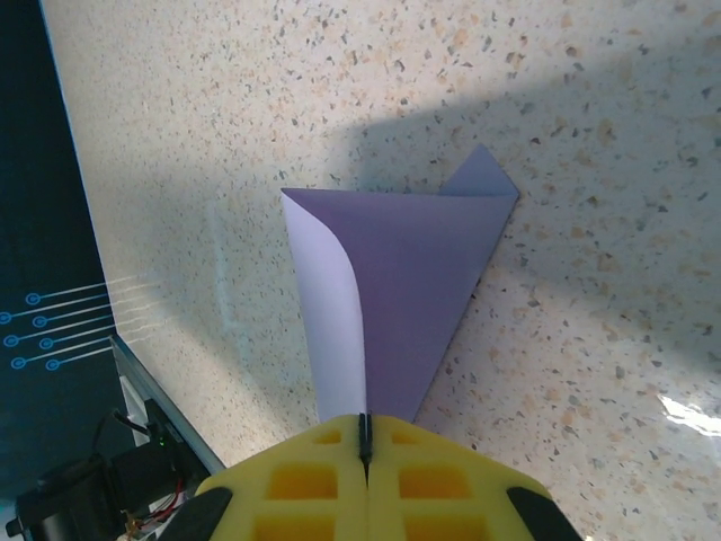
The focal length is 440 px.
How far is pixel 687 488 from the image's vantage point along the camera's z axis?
101 millimetres

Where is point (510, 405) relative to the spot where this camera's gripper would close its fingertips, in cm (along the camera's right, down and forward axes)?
(4.4, 0.5, 4.1)

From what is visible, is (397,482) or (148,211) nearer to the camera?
(397,482)

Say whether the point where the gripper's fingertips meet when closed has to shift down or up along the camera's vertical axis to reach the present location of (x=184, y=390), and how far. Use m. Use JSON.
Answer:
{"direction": "down", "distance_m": 0.079}

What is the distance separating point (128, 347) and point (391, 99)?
1.977 ft

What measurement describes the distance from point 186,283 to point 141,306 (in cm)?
18.3

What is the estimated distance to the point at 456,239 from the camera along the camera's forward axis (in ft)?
0.368

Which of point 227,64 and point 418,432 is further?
point 227,64

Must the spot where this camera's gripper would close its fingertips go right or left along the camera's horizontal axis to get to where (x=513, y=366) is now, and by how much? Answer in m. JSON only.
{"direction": "right", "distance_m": 0.043}

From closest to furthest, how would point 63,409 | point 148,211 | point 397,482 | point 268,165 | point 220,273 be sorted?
point 397,482 < point 268,165 < point 220,273 < point 148,211 < point 63,409

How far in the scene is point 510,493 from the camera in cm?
6.1

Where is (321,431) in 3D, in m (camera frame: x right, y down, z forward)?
(-0.008, 0.029, 0.082)

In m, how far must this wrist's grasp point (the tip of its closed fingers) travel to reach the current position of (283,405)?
0.179

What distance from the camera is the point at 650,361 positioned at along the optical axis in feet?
0.329

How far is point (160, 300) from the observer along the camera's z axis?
0.421 m

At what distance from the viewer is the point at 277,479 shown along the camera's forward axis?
7.0cm

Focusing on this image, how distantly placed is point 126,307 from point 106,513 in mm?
242

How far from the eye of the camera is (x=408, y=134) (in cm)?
14.0

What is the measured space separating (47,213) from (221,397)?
0.493m

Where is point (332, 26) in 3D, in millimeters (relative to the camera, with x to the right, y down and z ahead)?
(-10, -88, 154)

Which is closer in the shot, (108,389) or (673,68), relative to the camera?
(673,68)

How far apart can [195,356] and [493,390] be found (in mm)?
305

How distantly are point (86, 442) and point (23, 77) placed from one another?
1.868ft

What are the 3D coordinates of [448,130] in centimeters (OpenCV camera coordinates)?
(2.5, -4.2, 12.8)

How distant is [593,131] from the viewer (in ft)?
0.323

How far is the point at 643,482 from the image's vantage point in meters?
0.108

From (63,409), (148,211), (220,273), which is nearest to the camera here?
(220,273)
